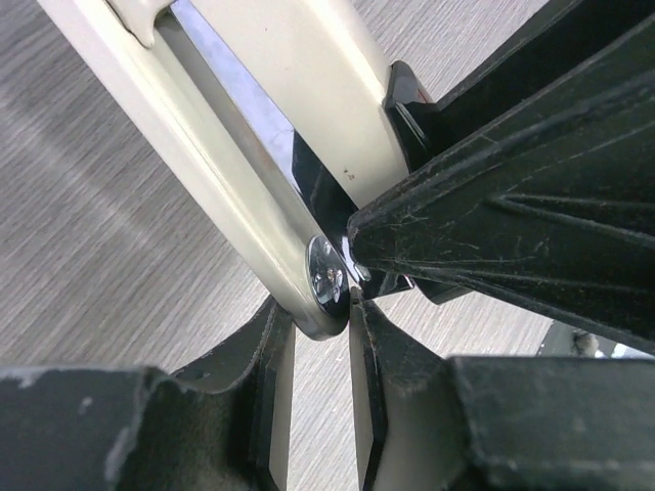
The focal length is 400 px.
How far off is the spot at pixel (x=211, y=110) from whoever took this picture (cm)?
9.7cm.
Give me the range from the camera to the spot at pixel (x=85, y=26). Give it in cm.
7.9cm.
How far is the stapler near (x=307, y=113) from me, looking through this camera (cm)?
8.8cm.
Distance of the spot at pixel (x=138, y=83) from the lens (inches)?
3.3in.
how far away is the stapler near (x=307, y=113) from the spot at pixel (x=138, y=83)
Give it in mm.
36mm.
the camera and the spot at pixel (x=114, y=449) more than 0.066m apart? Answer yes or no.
No.
